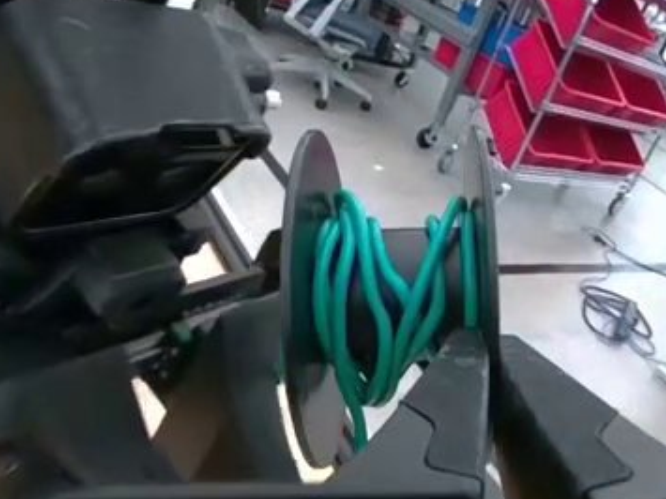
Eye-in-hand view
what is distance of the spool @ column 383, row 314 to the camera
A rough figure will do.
12 cm.
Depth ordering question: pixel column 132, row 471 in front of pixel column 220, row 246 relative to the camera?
Yep.
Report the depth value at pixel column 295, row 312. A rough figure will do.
12 cm.
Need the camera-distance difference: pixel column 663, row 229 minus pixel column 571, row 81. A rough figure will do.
77 cm.
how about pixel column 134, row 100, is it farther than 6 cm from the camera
Yep.
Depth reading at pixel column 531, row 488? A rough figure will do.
7 cm.
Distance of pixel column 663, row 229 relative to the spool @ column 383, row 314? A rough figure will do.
411 cm.
